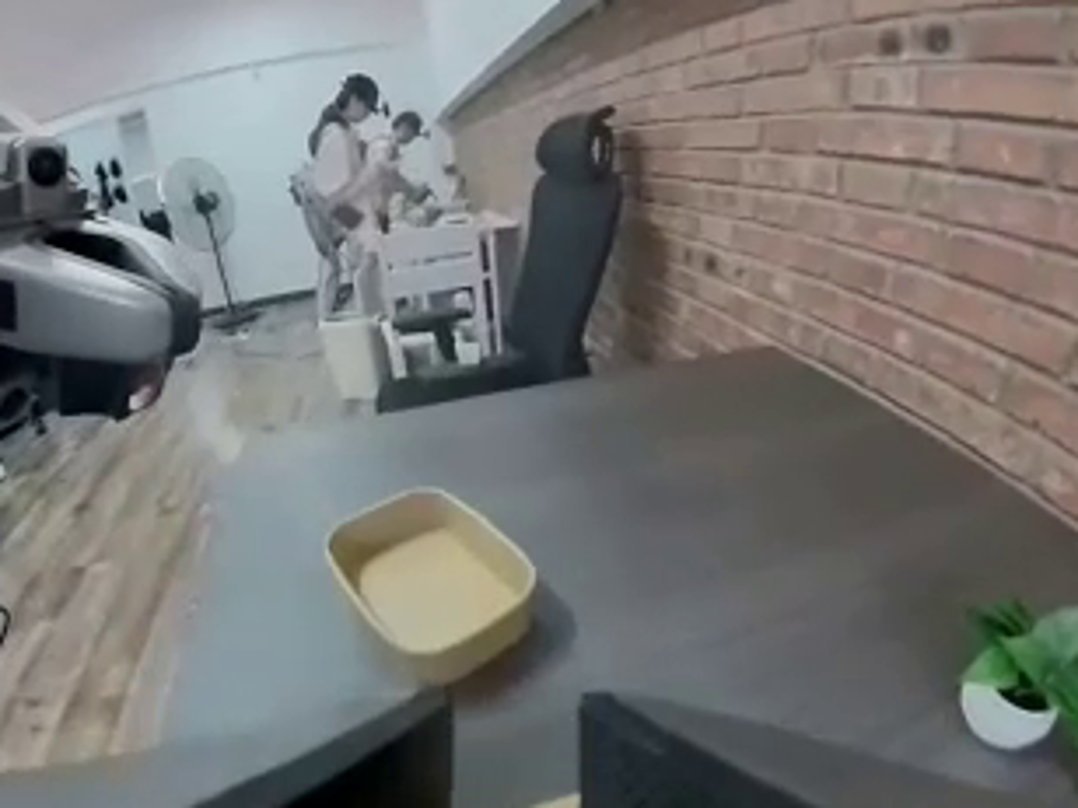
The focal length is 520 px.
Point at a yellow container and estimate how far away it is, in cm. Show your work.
Pixel: (442, 589)
Edge pixels: (369, 622), (497, 536)
Size in pixels = sqrt((497 - 369)^2 + (622 - 536)^2) = 154 px
Actual size: about 12.2 cm
Depth = focal length * actual size / size in pixels = 520 * 12.2 / 154 = 41.2 cm
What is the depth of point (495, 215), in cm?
275.6
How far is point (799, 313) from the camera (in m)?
0.765
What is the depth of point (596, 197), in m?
1.116
